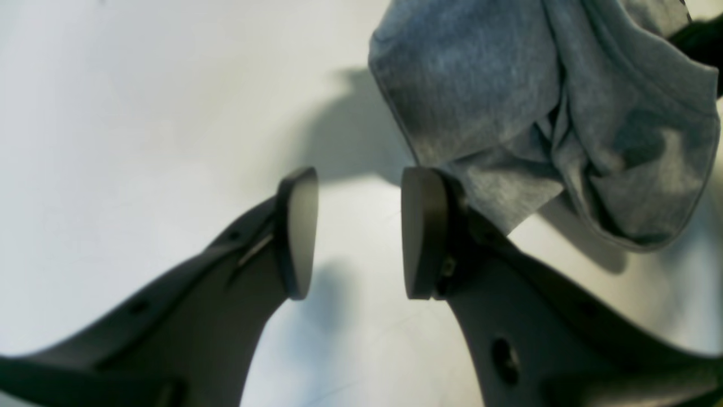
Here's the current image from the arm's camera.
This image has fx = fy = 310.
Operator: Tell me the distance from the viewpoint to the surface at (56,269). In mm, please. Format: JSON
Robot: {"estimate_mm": 136}
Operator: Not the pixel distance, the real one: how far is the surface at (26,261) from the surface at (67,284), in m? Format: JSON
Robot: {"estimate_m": 0.023}
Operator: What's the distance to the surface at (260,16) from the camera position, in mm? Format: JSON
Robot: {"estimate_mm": 183}
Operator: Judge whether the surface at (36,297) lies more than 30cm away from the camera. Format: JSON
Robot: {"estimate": false}
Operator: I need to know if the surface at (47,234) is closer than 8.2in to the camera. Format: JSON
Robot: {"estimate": true}
